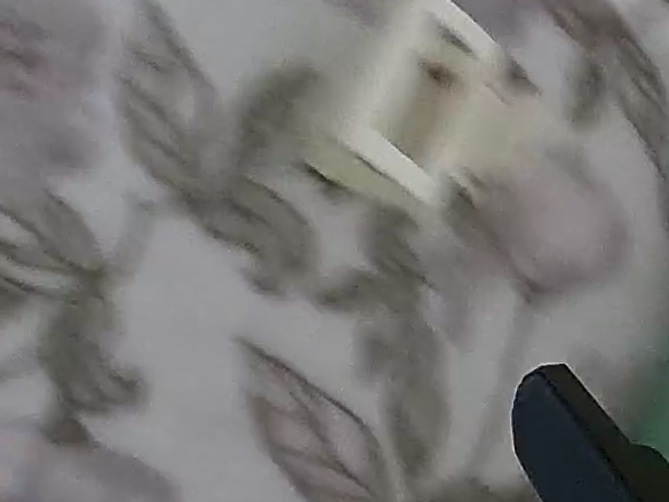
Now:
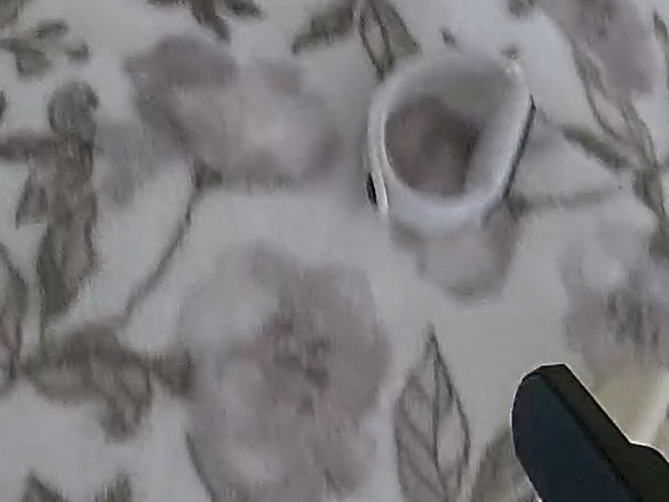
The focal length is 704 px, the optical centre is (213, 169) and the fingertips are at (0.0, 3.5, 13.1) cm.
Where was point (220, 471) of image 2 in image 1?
out of view
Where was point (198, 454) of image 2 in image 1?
out of view
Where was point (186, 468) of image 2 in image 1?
out of view
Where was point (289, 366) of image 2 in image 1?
[2, 56]
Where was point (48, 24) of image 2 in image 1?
out of view
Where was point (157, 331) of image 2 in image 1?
out of view
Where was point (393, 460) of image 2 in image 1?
[121, 130]
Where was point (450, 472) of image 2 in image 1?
[190, 134]
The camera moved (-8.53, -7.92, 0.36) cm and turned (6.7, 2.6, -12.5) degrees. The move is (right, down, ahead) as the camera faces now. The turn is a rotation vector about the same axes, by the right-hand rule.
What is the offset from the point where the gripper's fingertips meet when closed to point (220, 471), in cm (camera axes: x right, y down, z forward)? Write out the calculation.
Match in image 1: out of view, so can't triangulate
Depth by eye ≈ 18.0 cm
Right of the camera ≈ 0.2 cm
Down from the camera ≈ 8.3 cm
Offset = (right, down, depth) - fingertips = (0.2, 8.3, 18.0) - (0.0, 3.5, 13.1) = (0.2, 4.8, 4.9) cm
Between the fingers? no
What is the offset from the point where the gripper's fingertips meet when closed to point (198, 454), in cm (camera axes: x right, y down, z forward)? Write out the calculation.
Match in image 1: out of view, so can't triangulate
Depth by eye ≈ 18.1 cm
Right of the camera ≈ -0.4 cm
Down from the camera ≈ 7.8 cm
Offset = (right, down, depth) - fingertips = (-0.4, 7.8, 18.1) - (0.0, 3.5, 13.1) = (-0.4, 4.3, 5.0) cm
Between the fingers? no
